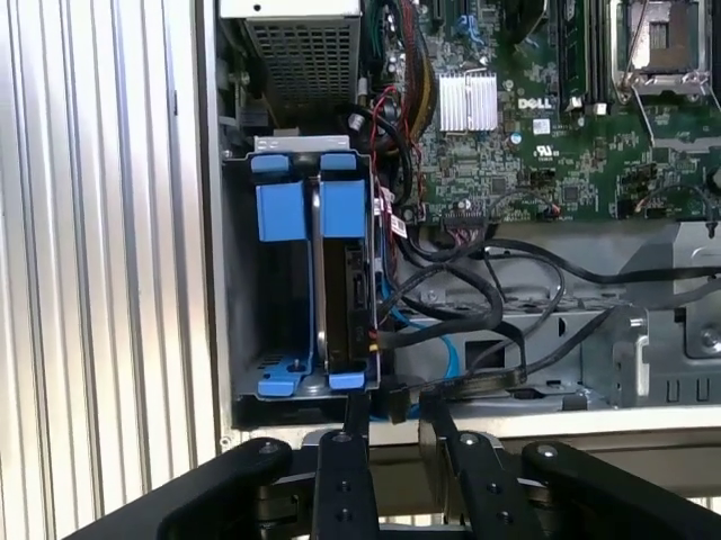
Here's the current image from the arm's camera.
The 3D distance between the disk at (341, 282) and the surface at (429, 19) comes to 0.24 metres.
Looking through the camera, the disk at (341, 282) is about 0.22 metres away.
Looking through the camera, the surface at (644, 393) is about 0.21 metres away.
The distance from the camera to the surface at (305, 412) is 0.21 metres.
